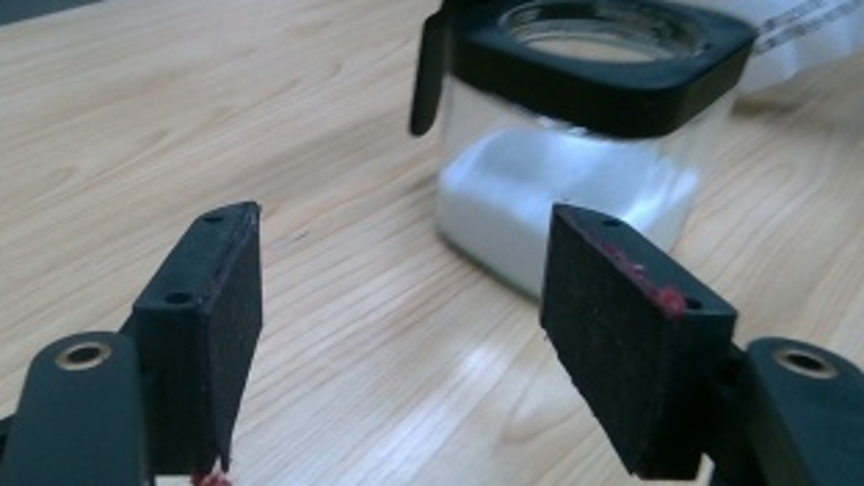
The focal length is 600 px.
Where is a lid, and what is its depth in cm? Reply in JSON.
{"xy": [636, 40], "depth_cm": 19.3}
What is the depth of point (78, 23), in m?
0.441
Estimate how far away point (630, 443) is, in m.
0.077
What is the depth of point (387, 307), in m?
0.201
